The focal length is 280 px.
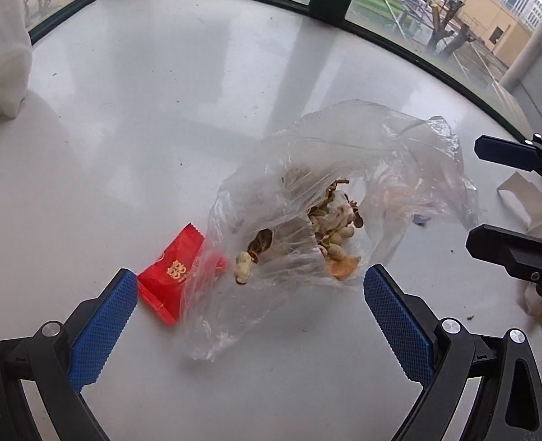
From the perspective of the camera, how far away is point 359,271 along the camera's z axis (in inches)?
10.05

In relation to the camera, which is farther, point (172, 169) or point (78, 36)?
point (78, 36)

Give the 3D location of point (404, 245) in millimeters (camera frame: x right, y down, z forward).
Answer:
(148, 30, 283)

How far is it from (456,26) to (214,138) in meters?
0.596

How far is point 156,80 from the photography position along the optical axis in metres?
0.294

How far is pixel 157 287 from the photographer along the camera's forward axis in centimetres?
19.5

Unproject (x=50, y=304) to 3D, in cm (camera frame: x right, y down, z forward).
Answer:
(-18.0, 7.6, 16.9)

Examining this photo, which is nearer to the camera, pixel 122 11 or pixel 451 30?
pixel 122 11

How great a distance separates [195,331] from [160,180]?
0.139m

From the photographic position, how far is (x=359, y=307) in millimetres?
241

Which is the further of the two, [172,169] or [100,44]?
[100,44]

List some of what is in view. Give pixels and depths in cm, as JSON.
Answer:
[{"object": "red sachet", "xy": [174, 271], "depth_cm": 20.2}]

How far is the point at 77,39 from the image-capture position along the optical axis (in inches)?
11.70

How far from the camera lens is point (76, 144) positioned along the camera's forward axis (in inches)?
9.14

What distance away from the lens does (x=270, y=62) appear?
36.0 cm

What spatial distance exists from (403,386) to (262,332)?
0.515 feet

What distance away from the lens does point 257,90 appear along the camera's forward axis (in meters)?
0.324

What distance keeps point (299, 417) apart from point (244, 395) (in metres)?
0.052
